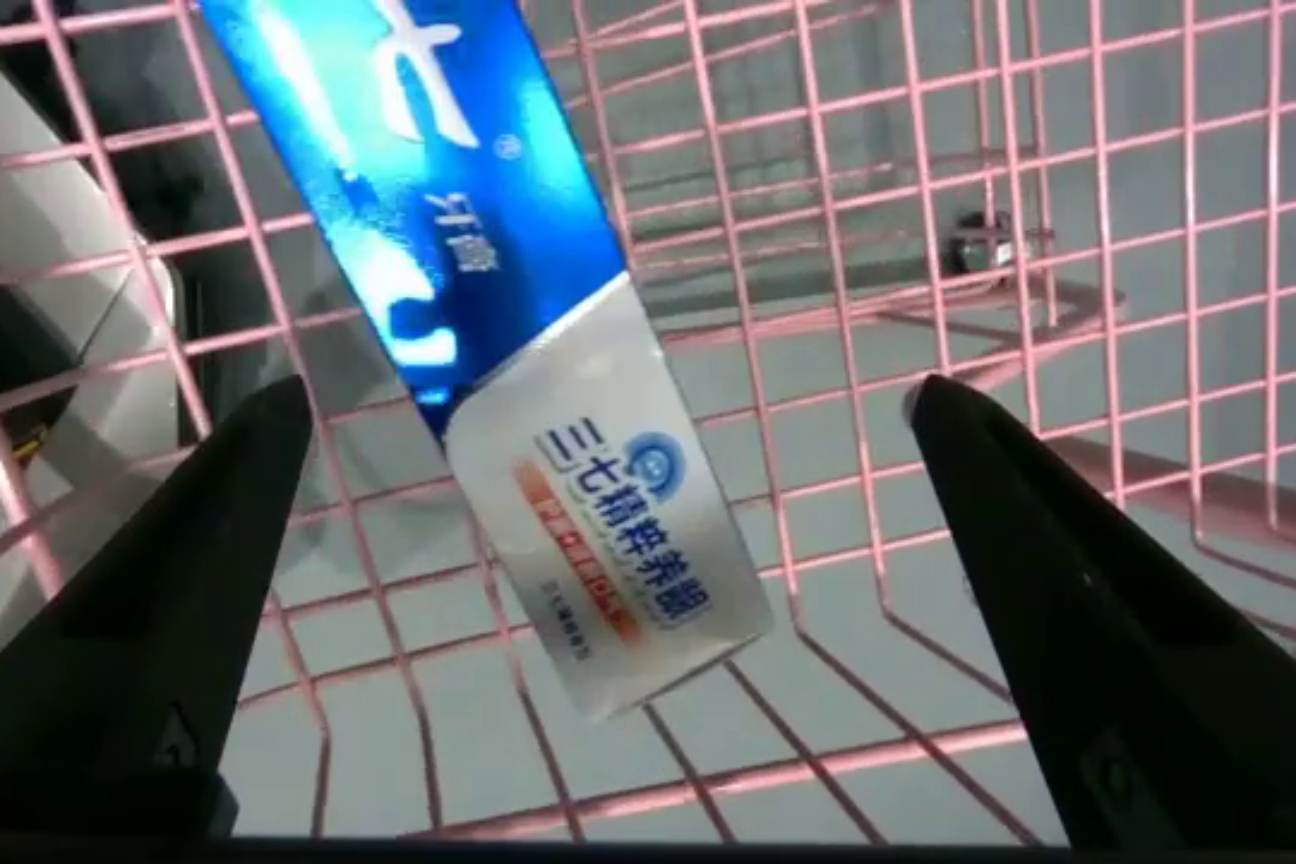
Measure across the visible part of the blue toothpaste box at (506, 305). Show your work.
Real span ≈ 4.5 cm
Edges: (396, 364), (618, 246)
Span in pixels = √((618 − 396)² + (364 − 246)²) = 251 px
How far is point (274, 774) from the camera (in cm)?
88.6
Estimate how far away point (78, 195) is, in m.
0.514
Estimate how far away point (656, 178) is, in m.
0.764
